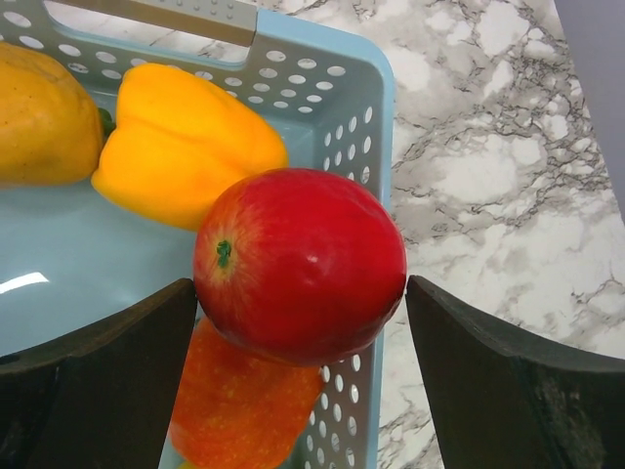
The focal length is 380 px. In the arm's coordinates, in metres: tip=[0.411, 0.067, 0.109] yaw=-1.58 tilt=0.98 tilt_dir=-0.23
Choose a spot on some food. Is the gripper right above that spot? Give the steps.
Food: pixel (300, 256)
Spot straight below the gripper: (299, 287)
Error right in the picture ≈ -0.009 m
Error up in the picture ≈ 0.011 m
Picture right, in the arm's axes = (cos(yaw), sin(yaw)) = (cos(-1.58), sin(-1.58)) = (-0.009, -1.000)
Picture up, in the arm's axes = (-sin(yaw), cos(yaw)) = (1.000, -0.009)
Move = error right * picture right + error up * picture up = -0.009 * (-0.009, -1.000) + 0.011 * (1.000, -0.009) = (0.011, 0.009) m
Goal = tip + move = (0.411, 0.067) + (0.011, 0.009) = (0.422, 0.076) m
Distance to move = sqrt(0.011^2 + 0.009^2) = 0.014 m
Lined up (within 0.02 m)? 0.014 < 0.02, so yes
